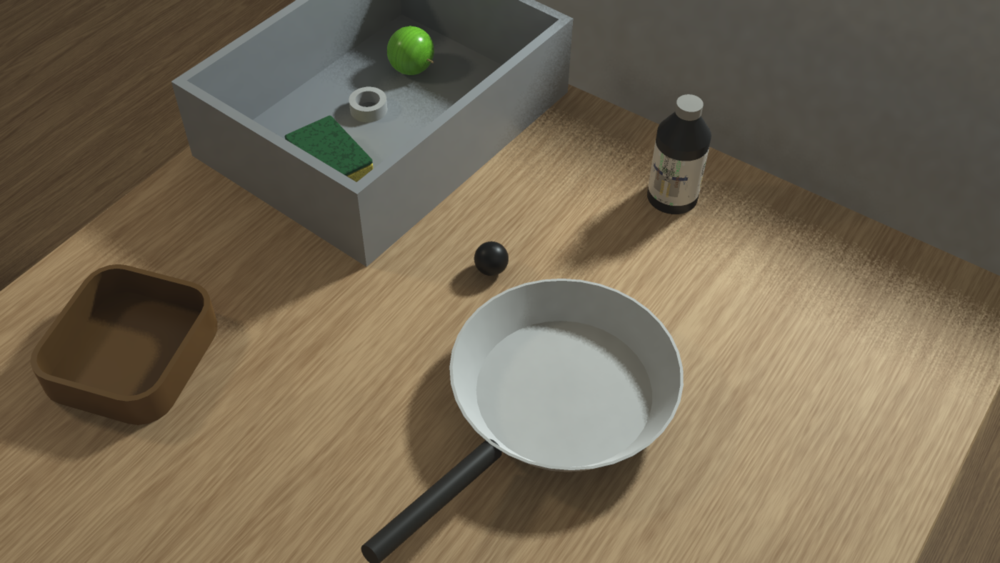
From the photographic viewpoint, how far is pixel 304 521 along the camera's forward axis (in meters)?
1.04

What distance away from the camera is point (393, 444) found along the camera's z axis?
1095 mm

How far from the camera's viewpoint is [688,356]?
3.839 ft

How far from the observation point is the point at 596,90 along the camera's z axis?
5.968ft

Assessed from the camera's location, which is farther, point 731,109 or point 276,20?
point 731,109

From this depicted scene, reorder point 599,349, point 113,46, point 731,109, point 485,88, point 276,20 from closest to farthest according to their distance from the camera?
point 599,349 < point 485,88 < point 276,20 < point 731,109 < point 113,46

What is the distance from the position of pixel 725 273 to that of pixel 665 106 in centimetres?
57.5

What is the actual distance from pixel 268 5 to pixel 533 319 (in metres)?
2.07

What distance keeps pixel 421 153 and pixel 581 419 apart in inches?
13.94

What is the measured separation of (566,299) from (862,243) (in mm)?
376

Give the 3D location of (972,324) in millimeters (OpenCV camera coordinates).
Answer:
(529, 48, 1204)

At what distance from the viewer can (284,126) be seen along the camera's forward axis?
1399 mm

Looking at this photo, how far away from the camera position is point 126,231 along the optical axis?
1.28 metres

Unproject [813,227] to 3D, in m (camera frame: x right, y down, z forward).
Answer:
(0.379, -0.065, 1.297)

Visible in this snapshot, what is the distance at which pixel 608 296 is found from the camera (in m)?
1.18

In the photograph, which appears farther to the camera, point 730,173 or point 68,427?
point 730,173

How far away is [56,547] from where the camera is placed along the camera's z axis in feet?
3.34

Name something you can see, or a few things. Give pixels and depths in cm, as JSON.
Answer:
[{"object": "tray", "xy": [126, 344], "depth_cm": 117.0}, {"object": "pan", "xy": [552, 387], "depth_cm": 113.7}]
